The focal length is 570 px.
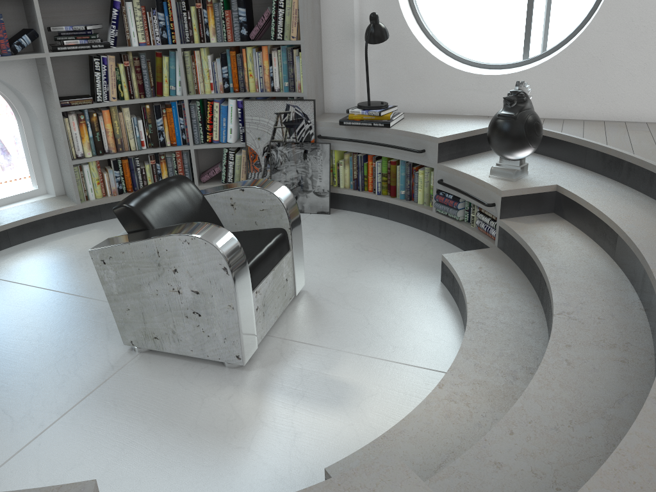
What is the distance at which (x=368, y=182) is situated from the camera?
4330 mm

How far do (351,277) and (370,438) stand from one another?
135 centimetres

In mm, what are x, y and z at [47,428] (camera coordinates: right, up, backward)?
(-1130, -802, -2285)

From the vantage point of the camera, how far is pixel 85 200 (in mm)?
4407

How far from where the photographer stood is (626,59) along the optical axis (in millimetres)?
3802

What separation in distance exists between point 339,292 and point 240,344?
34.1 inches

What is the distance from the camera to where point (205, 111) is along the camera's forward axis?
15.6 ft

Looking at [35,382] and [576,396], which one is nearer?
[576,396]

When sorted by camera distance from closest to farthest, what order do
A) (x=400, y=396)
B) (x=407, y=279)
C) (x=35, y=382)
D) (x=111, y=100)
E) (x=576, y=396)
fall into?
1. (x=576, y=396)
2. (x=400, y=396)
3. (x=35, y=382)
4. (x=407, y=279)
5. (x=111, y=100)

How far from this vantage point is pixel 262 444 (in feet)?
7.06

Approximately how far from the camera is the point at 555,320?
224cm

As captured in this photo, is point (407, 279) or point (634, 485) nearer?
point (634, 485)

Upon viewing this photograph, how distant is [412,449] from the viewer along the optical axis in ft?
6.13

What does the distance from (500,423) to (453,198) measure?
2147 millimetres

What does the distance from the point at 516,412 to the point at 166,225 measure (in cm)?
180

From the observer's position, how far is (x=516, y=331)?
8.18 ft

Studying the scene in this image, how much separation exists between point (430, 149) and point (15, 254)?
293 cm

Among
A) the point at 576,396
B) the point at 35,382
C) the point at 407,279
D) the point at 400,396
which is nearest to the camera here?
the point at 576,396

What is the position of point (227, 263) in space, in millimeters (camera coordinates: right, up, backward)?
(-420, -145, -2379)

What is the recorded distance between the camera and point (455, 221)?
3.73 m

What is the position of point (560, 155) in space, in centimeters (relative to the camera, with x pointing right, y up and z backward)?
(152, 48, -370)

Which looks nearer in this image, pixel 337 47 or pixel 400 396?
pixel 400 396

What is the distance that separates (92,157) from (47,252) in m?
0.80
